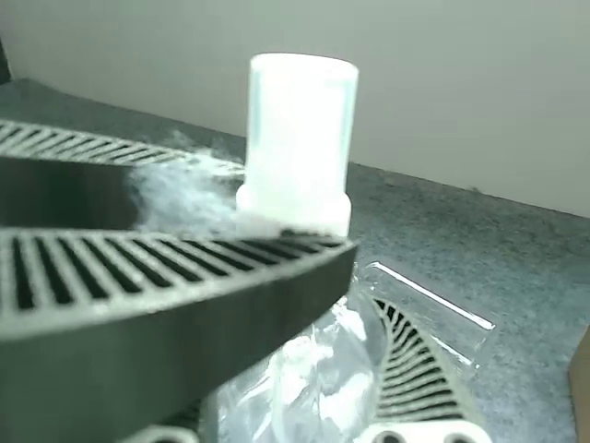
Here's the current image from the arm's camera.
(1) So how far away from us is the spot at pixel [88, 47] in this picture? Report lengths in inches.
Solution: The camera is 22.3 in from the spot at pixel [88, 47].
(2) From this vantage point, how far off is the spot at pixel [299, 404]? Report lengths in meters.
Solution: About 0.095 m.
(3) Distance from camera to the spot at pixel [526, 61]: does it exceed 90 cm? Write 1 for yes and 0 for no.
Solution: 0
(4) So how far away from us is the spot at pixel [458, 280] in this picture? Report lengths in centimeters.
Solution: I'd estimate 32.5 cm.
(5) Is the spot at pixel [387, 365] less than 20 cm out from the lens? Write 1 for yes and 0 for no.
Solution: 1
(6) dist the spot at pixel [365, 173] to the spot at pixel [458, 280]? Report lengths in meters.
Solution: roughly 0.186 m
